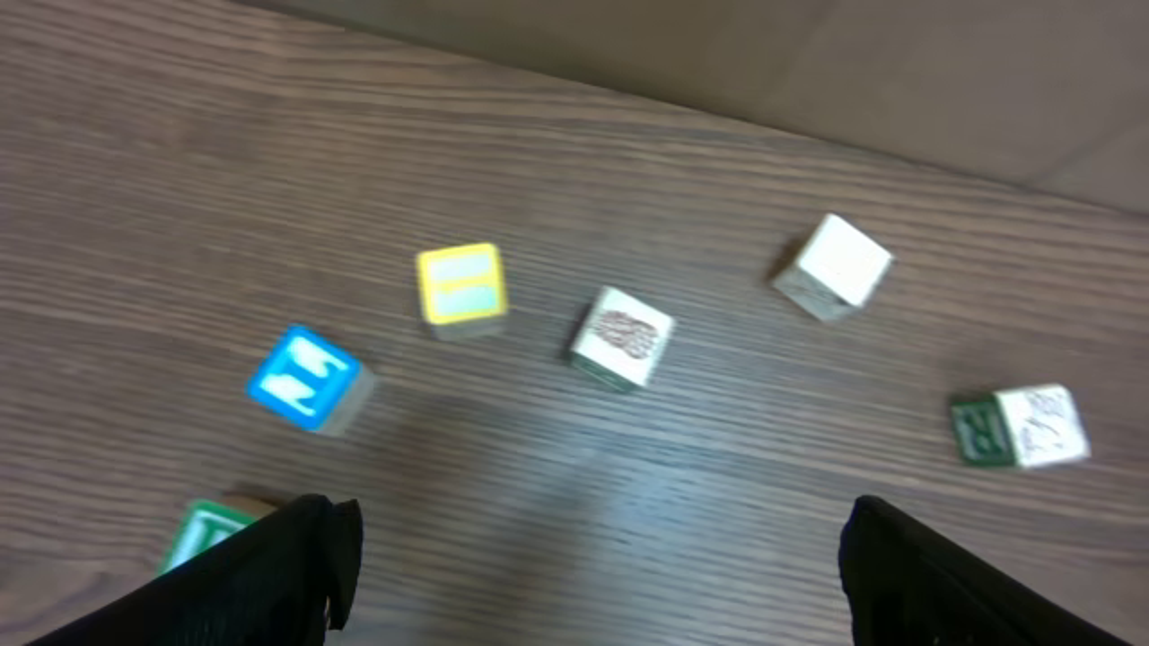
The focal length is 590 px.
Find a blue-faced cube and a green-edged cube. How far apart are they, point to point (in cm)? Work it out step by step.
Blue-faced cube: at (313, 384), depth ≈ 21.2 cm
Green-edged cube: at (623, 334), depth ≈ 22.8 cm
Gap across the image ≈ 11.6 cm
Depth gap = 22.8 - 21.2 = 1.6 cm
Total distance = sqrt(gap across the image^2 + depth gap^2) = sqrt(11.6^2 + 1.6^2) = 11.7 cm
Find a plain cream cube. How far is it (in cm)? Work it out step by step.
Position in the image: (839, 268)
Edge pixels: (807, 309), (863, 234)
Apparent size = sqrt((863 - 807)^2 + (309 - 234)^2) = 94 px
Real size ≈ 3.9 cm
Depth = focal length * real size / apparent size = 590 * 3.9 / 94 = 24.5 cm
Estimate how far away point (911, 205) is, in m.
0.292
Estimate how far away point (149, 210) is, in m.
0.257
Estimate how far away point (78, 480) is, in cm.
22.6
